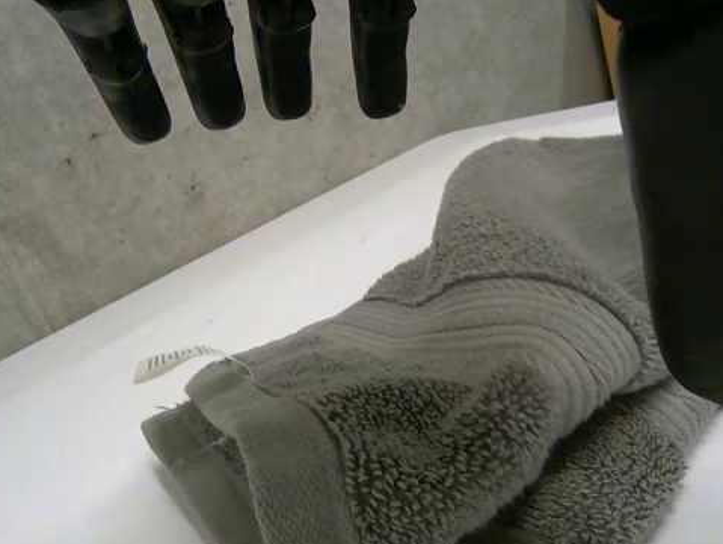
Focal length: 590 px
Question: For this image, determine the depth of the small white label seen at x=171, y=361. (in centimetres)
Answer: Approx. 38.9 centimetres

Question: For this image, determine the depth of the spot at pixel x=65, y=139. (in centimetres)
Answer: Approx. 63.5 centimetres

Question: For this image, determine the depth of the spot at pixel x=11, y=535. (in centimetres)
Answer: Approx. 27.3 centimetres

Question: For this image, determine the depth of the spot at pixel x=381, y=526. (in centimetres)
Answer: Approx. 13.4 centimetres

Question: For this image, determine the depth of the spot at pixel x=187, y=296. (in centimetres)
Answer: Approx. 57.1 centimetres

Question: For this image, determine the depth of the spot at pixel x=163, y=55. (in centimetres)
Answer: Approx. 69.5 centimetres

